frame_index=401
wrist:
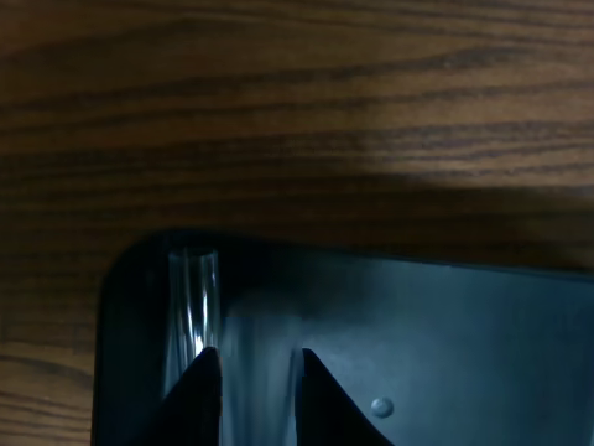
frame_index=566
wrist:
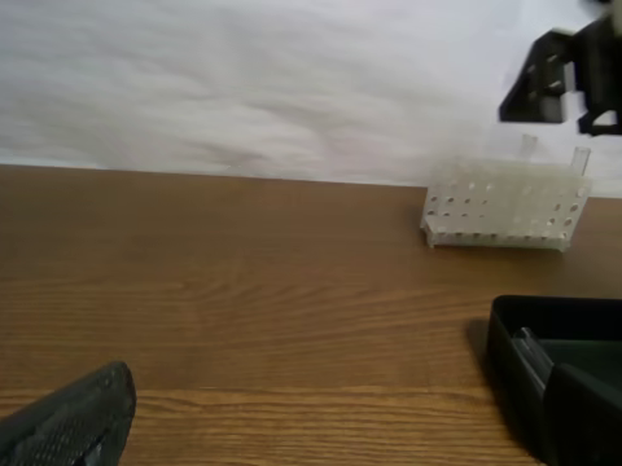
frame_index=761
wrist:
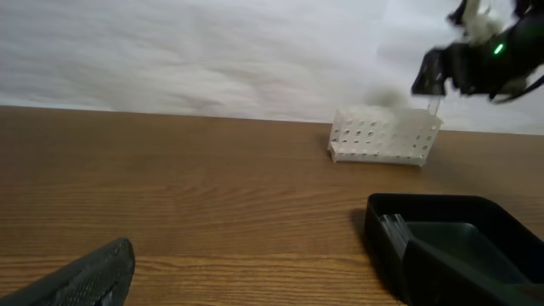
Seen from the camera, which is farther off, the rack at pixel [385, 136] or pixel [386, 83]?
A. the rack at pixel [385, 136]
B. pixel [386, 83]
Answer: B. pixel [386, 83]
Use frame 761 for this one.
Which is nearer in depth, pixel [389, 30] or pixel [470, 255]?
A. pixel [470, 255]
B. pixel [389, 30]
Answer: A. pixel [470, 255]
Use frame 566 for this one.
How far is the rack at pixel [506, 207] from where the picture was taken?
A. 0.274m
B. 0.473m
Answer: B. 0.473m
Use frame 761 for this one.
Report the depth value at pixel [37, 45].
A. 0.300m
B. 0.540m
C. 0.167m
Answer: B. 0.540m
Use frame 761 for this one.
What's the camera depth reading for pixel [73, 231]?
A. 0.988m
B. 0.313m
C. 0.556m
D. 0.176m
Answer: B. 0.313m
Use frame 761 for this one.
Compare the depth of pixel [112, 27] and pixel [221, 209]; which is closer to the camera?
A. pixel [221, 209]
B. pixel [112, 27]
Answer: A. pixel [221, 209]
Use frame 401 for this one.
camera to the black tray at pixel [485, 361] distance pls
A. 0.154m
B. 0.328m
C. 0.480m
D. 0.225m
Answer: A. 0.154m
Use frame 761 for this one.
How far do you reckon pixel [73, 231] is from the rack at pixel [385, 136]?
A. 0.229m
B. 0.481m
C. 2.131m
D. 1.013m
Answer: B. 0.481m
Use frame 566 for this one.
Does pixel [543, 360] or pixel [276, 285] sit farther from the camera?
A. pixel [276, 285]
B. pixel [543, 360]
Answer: A. pixel [276, 285]
